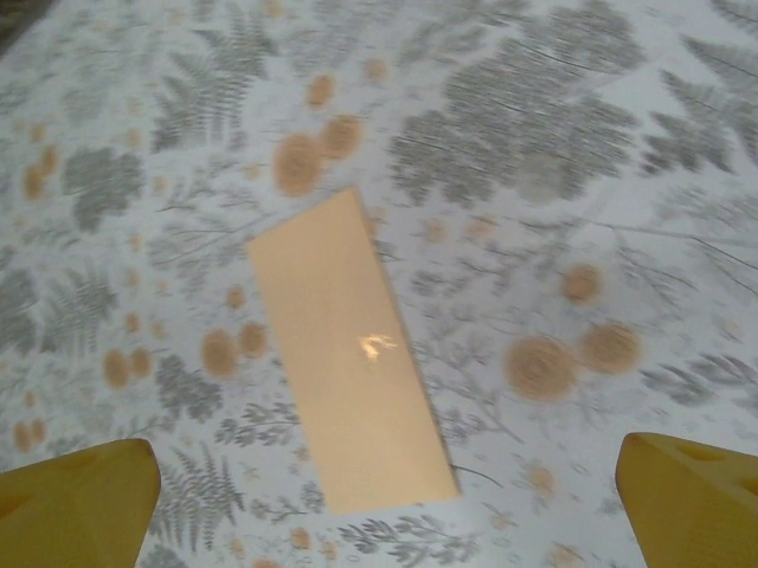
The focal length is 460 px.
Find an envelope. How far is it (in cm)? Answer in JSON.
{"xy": [377, 450], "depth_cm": 32.4}
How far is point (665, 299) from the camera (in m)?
0.241
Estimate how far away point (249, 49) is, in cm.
36.0
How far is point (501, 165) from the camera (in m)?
0.276
